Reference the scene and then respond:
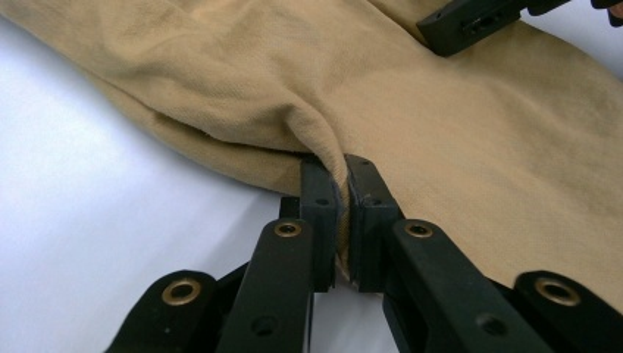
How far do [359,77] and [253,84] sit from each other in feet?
0.190

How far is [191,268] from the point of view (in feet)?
0.328

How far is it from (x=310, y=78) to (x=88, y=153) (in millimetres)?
84

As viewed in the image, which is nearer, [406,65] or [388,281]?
[388,281]

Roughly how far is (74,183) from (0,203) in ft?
0.064

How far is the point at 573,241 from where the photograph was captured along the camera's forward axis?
4.53 inches

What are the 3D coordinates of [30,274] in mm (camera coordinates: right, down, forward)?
(-81, 28, 91)

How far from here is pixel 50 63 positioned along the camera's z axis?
0.403ft

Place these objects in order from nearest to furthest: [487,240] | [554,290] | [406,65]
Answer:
1. [554,290]
2. [487,240]
3. [406,65]

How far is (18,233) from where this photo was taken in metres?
0.095

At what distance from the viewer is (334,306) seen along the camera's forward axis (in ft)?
0.340

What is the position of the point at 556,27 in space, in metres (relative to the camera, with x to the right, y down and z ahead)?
(0.160, -0.098, 0.208)

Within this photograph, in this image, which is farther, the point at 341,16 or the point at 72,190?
the point at 341,16

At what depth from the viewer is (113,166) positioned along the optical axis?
0.361 feet

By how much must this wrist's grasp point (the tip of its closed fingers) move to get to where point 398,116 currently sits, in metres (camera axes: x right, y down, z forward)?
(0.027, -0.027, 0.023)

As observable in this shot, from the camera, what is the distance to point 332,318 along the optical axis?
10.2 cm

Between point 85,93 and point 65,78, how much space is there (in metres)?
0.012

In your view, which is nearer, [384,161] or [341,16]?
[384,161]

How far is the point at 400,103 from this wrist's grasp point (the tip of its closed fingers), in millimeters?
52

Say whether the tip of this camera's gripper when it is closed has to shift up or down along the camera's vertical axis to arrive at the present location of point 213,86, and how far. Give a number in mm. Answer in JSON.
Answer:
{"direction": "up", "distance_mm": 30}

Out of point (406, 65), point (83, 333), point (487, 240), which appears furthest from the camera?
point (406, 65)

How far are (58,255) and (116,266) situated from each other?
0.017m

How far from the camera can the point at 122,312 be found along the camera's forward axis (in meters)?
0.091

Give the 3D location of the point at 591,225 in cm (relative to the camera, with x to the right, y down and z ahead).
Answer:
(10.6, 1.9, 12.0)

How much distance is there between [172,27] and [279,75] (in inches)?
1.59

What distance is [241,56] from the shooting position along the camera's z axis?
0.382ft

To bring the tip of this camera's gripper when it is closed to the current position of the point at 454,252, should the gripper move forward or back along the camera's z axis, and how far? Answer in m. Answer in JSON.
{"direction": "back", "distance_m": 0.047}
